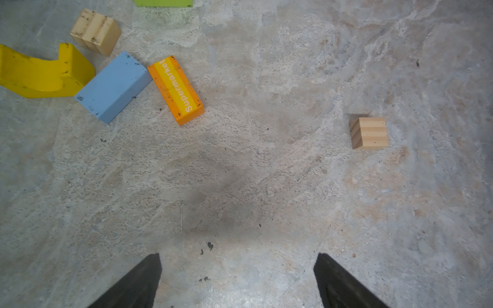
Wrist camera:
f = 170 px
Input: When shrinking the frame from the left edge only, which survives the crop longest, the yellow arch or the blue block at x=122, y=79?
Output: The blue block
Input: To increase the gap between the yellow arch and the orange block at x=185, y=105 by moving only the yellow arch, do I sweep it right or left in the image?
Output: Left
Input: If someone who confuses left with right were asked to point at the object on the left here, which would they point at, the orange block at x=185, y=105 or the small tan block at x=95, y=32?
Output: The orange block
Input: If the left half of the photo were blacked out, could you still see the blue block at x=122, y=79?
Output: No
